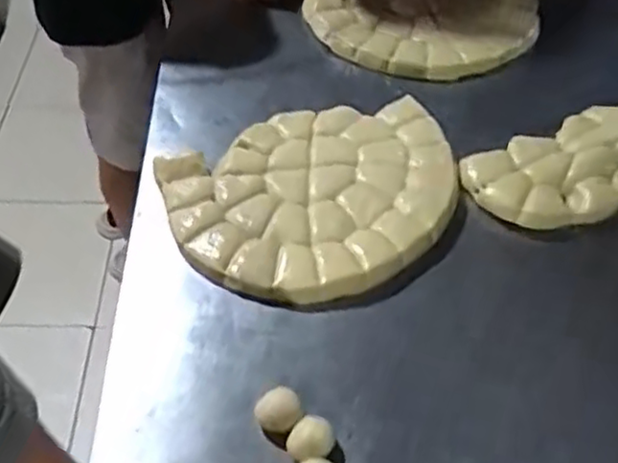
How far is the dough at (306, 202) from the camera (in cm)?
74.2
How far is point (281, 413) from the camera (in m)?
0.58
